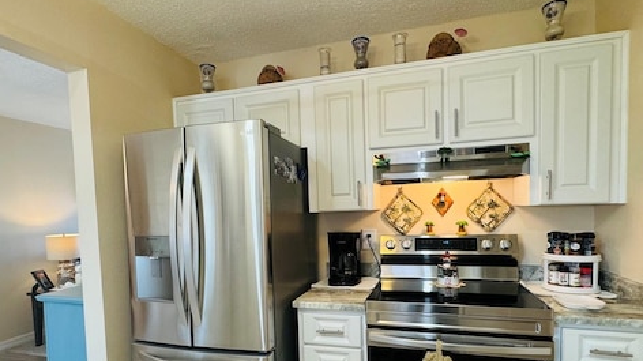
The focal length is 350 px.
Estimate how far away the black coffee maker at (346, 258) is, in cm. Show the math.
Edge pixels: (344, 231), (344, 285)
Real size: about 33.0 cm
Apparent size = 285 - 231 = 54 px
Distance = focal length * real size / apparent size = 350 * 33.0 / 54 = 213.9 cm
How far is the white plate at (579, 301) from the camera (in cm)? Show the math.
Edge pixels: (554, 300), (606, 302)
Real size: about 23.4 cm
Apparent size = sqrt((606 - 554)^2 + (302 - 300)^2) = 52 px
Distance = focal length * real size / apparent size = 350 * 23.4 / 52 = 157.5 cm
